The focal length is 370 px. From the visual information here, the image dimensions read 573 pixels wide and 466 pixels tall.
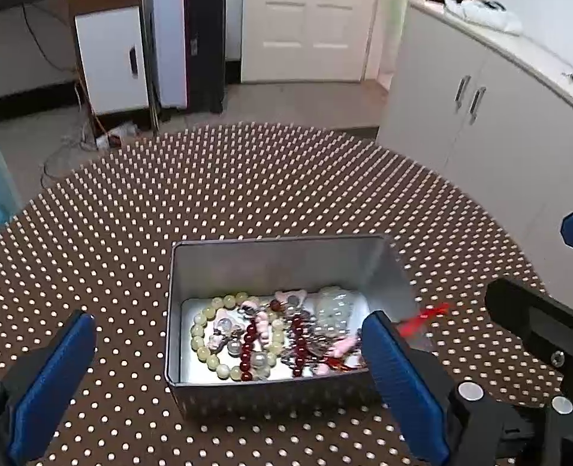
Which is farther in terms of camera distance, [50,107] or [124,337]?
[50,107]

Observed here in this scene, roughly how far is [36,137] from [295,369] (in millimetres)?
1968

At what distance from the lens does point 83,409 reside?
0.654 feet

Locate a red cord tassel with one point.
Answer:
[427, 314]

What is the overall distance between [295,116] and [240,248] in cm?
177.8

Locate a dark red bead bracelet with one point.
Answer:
[247,356]

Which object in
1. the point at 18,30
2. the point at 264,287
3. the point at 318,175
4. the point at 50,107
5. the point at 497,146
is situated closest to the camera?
the point at 264,287

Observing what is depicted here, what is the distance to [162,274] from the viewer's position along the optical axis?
0.287 metres

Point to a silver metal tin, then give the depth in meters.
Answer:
(276, 242), 0.237 meters

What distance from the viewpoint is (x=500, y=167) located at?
927mm

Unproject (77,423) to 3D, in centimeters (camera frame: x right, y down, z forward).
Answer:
(-13.2, 13.0, 19.2)

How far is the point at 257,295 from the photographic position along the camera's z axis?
0.281 metres

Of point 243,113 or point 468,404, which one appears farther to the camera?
point 243,113

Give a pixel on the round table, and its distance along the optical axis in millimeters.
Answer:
[228,176], 381 millimeters

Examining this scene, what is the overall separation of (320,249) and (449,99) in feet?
3.421

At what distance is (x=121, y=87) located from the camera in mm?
1377

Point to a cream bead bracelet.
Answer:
(206, 353)

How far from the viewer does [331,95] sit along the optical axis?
2141mm

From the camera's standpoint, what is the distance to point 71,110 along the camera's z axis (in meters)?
1.779

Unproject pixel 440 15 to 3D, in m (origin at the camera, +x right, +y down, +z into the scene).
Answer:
(0.523, -0.674, 0.961)

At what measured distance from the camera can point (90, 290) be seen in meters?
0.267

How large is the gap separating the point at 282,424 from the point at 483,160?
3.384 ft
